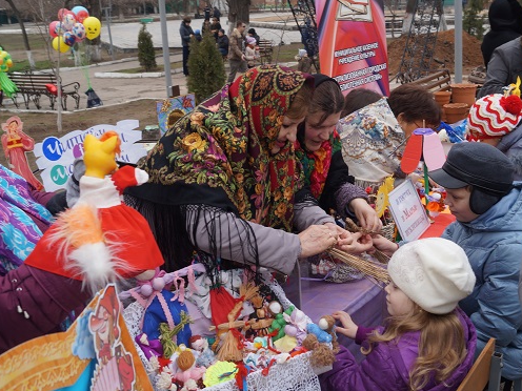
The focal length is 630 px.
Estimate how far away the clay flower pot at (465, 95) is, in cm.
766.8
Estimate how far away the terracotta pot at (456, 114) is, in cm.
685.2
